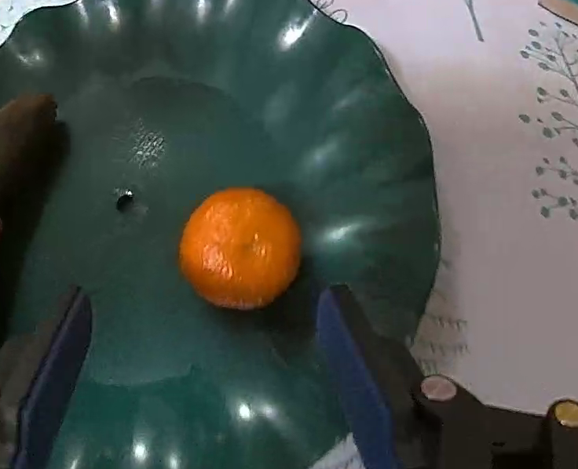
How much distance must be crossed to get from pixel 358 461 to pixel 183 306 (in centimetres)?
8.6

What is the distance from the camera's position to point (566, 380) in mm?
160

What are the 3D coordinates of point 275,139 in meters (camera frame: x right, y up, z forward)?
(-0.005, 0.038, 0.191)

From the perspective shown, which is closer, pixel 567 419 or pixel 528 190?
pixel 567 419

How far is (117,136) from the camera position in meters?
0.197

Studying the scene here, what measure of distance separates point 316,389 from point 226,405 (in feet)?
0.104

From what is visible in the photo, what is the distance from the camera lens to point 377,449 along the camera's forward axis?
0.083 meters

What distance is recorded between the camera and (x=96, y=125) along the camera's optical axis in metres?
0.199

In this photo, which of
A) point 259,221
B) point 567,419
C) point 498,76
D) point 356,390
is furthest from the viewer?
point 498,76

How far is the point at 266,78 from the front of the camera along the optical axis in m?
0.196

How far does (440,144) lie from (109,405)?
0.167m

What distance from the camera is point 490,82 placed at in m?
0.204

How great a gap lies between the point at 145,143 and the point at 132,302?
69mm

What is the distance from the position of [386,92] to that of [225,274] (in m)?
0.092

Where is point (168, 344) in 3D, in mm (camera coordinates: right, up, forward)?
(-43, -41, 169)

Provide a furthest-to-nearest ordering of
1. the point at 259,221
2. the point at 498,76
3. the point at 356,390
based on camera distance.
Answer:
1. the point at 498,76
2. the point at 259,221
3. the point at 356,390

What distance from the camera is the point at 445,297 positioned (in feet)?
0.574

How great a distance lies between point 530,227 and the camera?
18.1 cm

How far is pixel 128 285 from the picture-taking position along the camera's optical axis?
0.176 meters

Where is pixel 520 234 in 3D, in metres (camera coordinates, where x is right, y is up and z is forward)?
(0.095, -0.003, 0.180)

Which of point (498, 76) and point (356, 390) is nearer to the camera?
point (356, 390)

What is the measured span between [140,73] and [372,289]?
0.143 metres

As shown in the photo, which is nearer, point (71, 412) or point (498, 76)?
point (71, 412)
